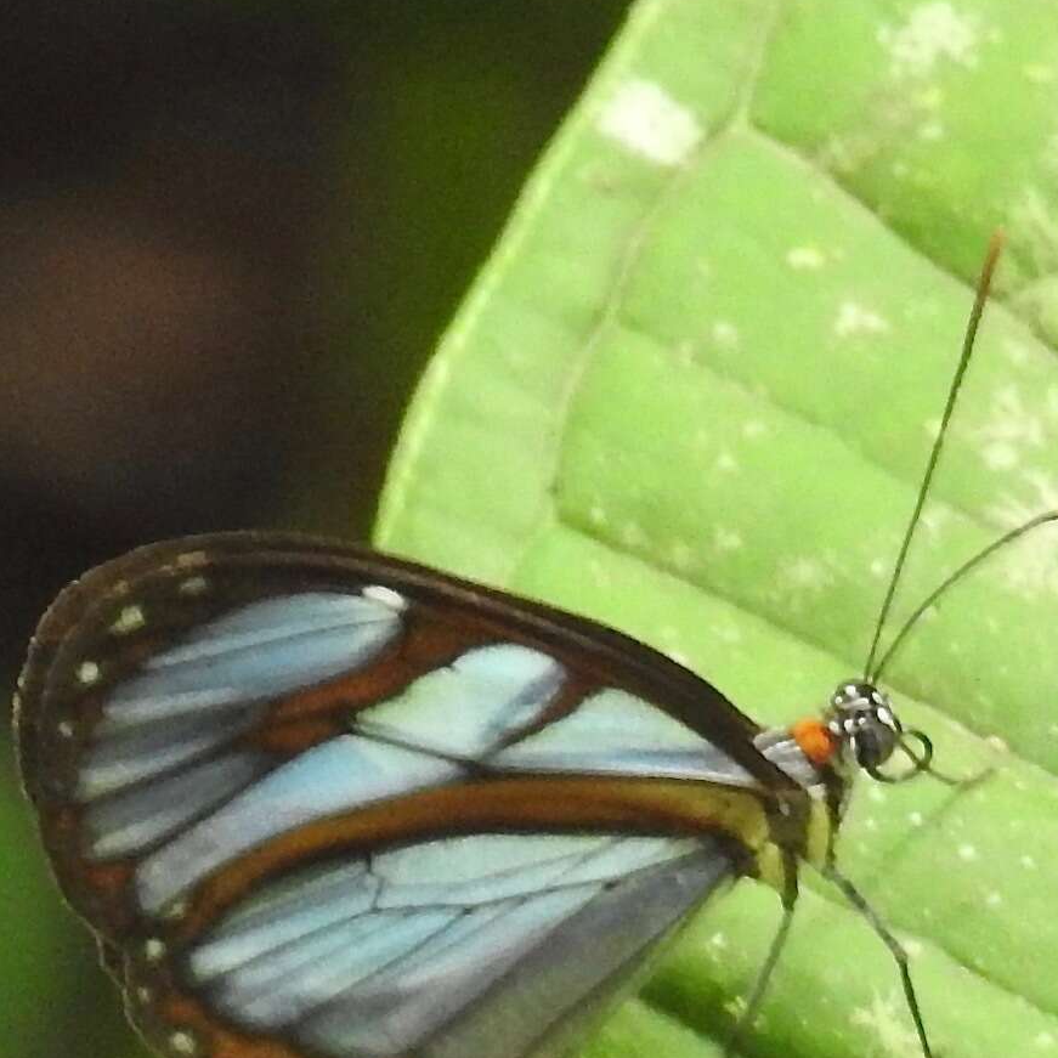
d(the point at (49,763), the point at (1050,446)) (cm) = 3
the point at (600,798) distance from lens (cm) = 11
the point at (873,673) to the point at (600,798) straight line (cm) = 1
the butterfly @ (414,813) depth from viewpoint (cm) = 11
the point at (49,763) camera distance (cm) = 10
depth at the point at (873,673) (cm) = 10
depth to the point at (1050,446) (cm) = 10
